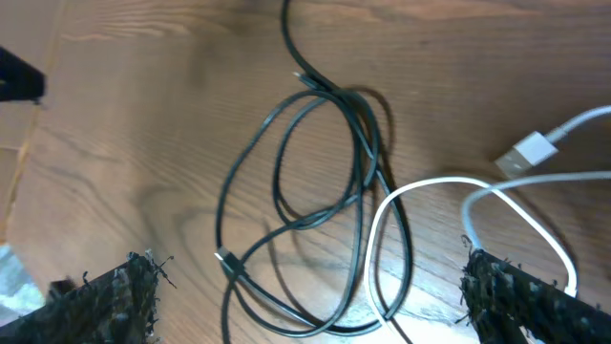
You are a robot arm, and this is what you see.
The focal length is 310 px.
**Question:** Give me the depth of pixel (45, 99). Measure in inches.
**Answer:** That's 25.8 inches.

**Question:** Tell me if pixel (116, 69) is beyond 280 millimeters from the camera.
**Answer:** Yes

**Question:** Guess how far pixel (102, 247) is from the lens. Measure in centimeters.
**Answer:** It's 42.6 centimeters away.

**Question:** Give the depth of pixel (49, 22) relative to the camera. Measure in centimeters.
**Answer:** It's 66.8 centimeters away.

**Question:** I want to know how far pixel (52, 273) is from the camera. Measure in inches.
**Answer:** 20.0 inches.

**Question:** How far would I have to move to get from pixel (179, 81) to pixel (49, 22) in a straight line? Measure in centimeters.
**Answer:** It's about 54.3 centimeters.

